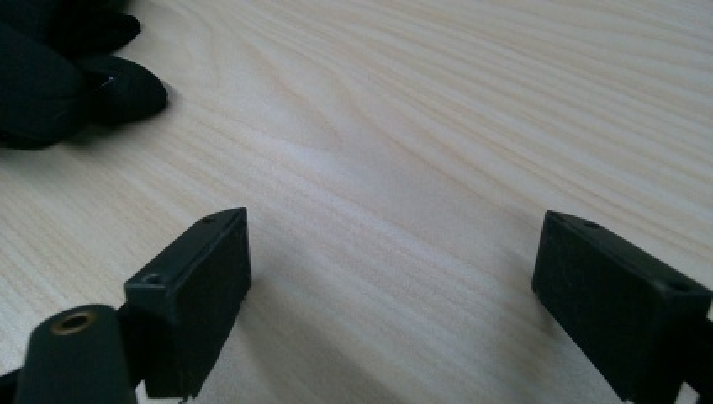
**Question:** Tell me the distance from the viewpoint to pixel <348, 196>. Use centimeters.
**Answer:** 11.7 centimeters

**Question:** Tell me the distance from the viewpoint to pixel <577, 236>. Use centimeters.
**Answer:** 7.4 centimeters

**Question:** Tell me the distance from the viewpoint to pixel <562, 322>. Use centimeters.
**Answer:** 8.4 centimeters

